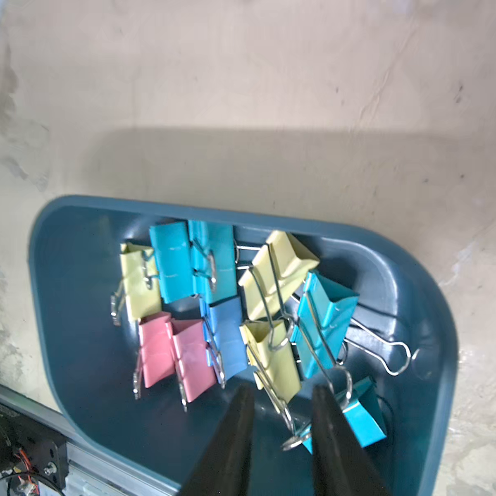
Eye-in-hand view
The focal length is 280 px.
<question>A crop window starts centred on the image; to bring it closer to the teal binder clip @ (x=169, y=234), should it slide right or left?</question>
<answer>left</answer>
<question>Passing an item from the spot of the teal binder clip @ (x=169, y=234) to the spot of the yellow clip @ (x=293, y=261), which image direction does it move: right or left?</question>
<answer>right</answer>
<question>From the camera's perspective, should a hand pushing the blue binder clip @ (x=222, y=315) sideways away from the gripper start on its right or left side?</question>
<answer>right</answer>
